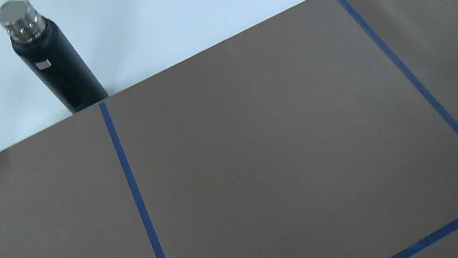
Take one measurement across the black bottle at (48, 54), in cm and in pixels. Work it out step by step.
Physical span ≈ 6.9 cm
Endpoints: (31, 70), (67, 39)
Apparent span = √((67 − 31)² + (70 − 39)²) = 48 px
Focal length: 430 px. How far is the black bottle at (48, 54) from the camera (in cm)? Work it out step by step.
Distance = focal length × physical span ÷ apparent span = 430 × 6.9 ÷ 48 = 61.8 cm
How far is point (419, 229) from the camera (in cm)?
48.8
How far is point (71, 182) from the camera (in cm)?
58.6
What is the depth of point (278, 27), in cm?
66.0
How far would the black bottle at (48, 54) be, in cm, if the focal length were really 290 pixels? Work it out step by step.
Distance = focal length × physical span ÷ apparent span = 290 × 6.9 ÷ 48 = 41.7 cm
